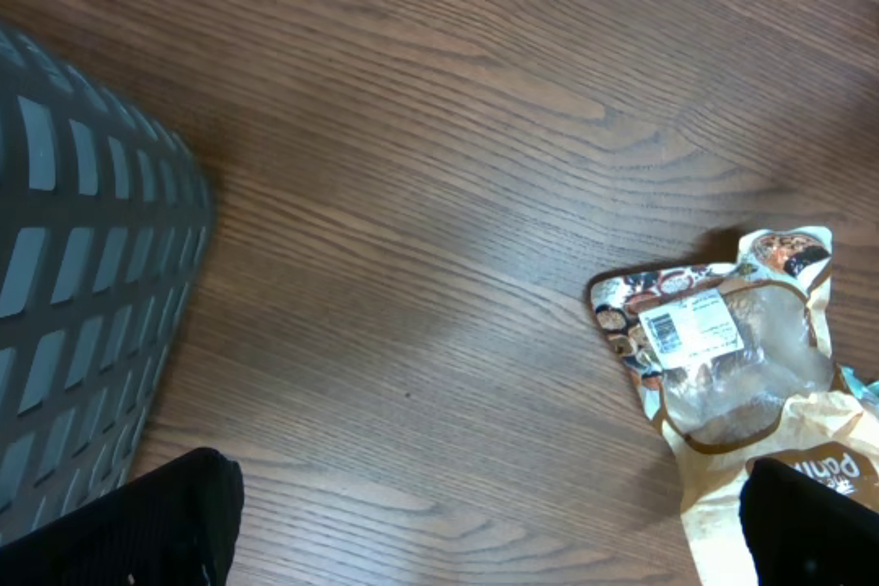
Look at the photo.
| approach-axis distance from fingertips to the grey basket @ (88, 205) (cm) | 9.5 |
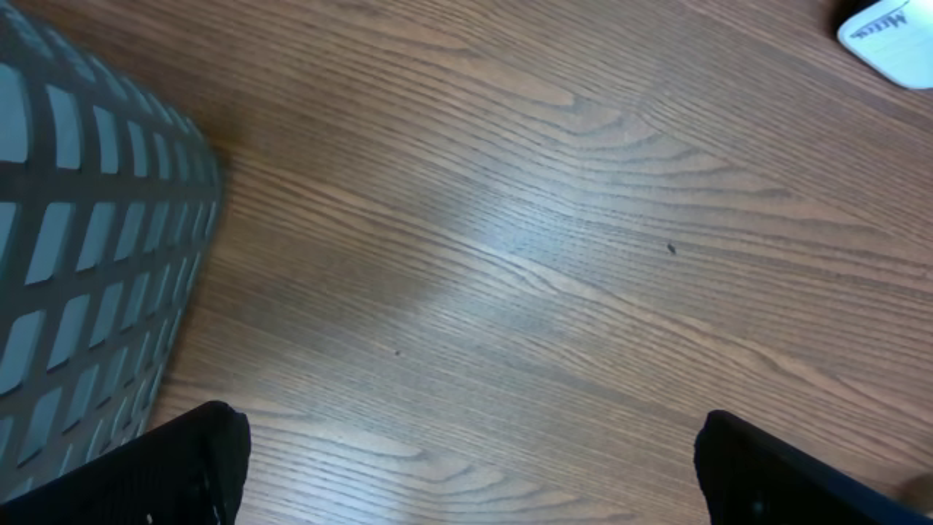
| approach-axis distance from fingertips to the grey basket @ (108, 161) (cm) | 8.8 |
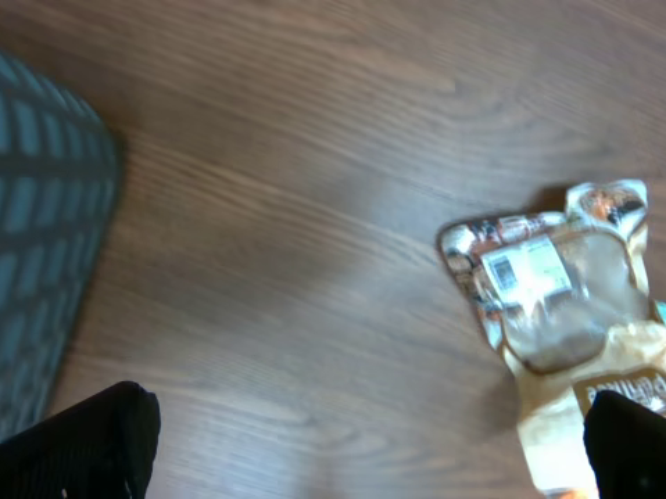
| approach-axis distance from fingertips to the grey basket @ (20, 146) (cm) | 11.5 |
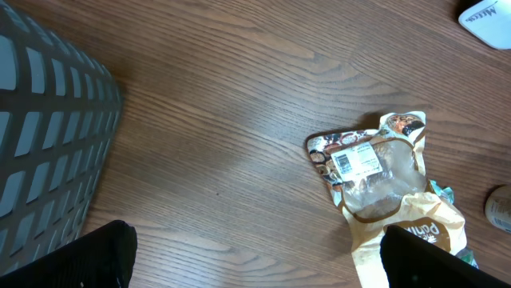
| approach-axis distance from fingertips to the grey basket @ (61, 99) (cm) | 9.6 |
